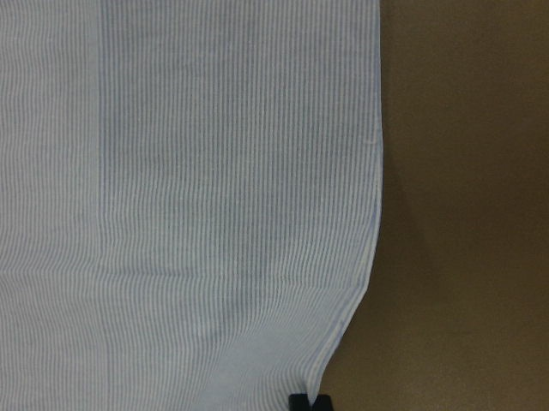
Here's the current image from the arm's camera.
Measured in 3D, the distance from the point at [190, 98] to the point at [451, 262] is 16.4cm.
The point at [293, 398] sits 15.5cm from the camera.
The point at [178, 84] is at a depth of 21.7cm.
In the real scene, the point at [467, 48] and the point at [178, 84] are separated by 15.2cm, point to point.
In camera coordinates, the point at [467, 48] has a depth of 20.1cm.
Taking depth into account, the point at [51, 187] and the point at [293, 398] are 17.7cm apart.
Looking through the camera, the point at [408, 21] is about 20.4cm away.
